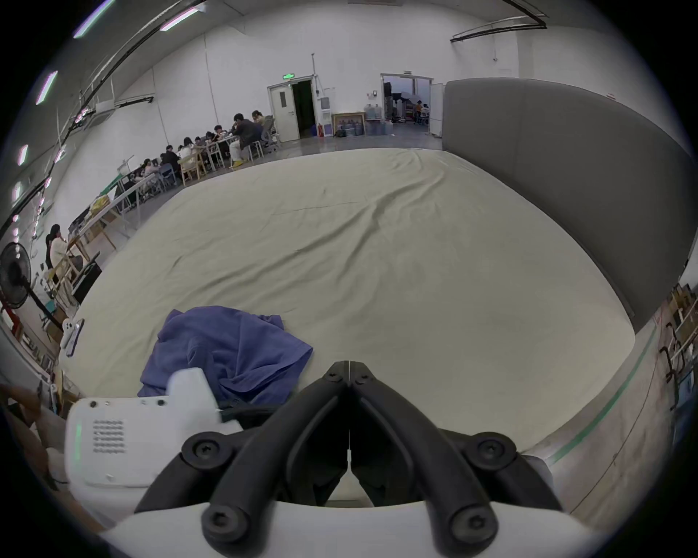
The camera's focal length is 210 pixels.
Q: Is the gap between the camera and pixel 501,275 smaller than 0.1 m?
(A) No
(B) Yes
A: (A) No
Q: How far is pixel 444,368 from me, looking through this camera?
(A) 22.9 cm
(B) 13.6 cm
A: (A) 22.9 cm
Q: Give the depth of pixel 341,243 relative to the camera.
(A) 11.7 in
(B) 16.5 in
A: (B) 16.5 in
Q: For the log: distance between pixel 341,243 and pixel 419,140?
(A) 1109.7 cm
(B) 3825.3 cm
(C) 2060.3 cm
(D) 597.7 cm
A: (D) 597.7 cm
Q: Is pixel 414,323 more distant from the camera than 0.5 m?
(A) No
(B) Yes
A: (A) No
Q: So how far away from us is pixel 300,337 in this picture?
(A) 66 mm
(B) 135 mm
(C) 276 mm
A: (C) 276 mm
